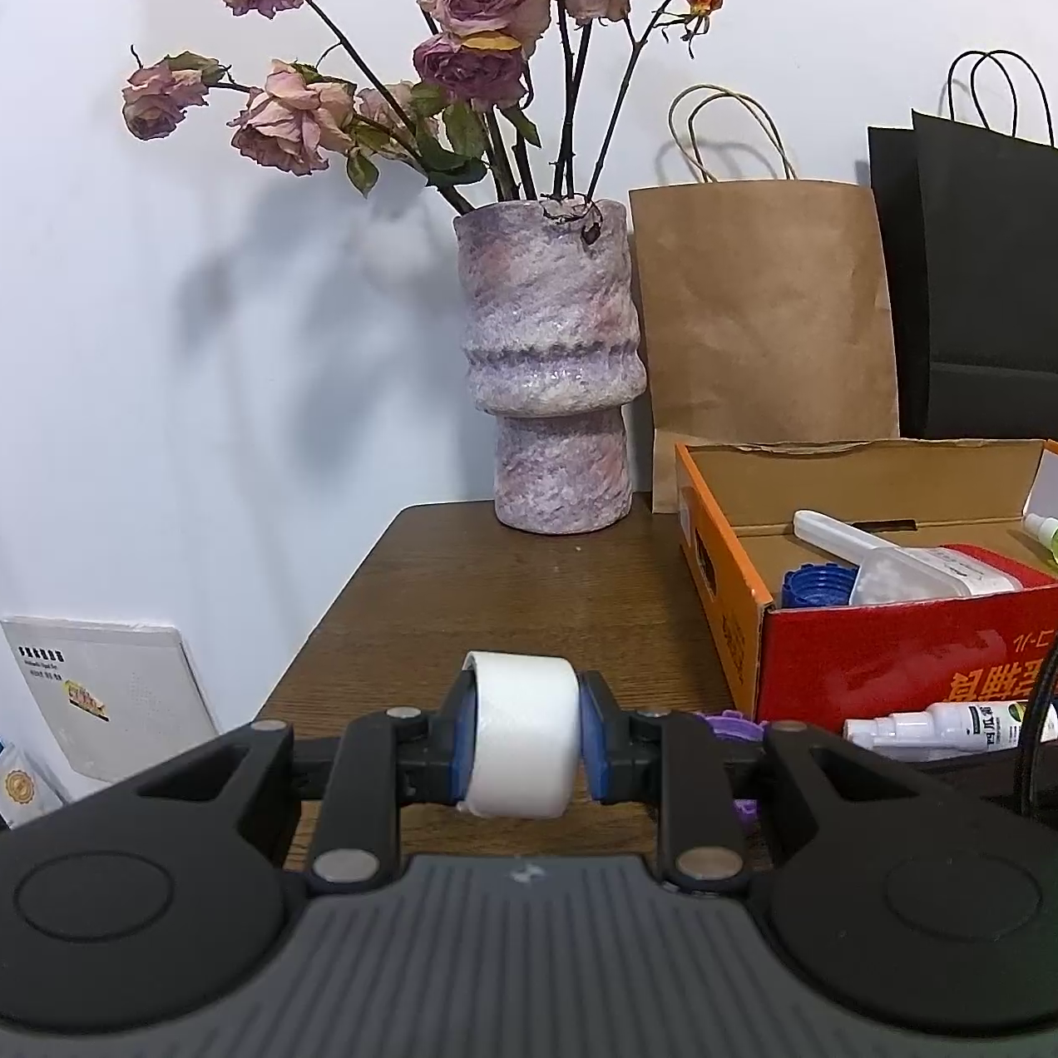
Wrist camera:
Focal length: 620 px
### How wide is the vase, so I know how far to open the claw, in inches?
Approximately 4.9 inches

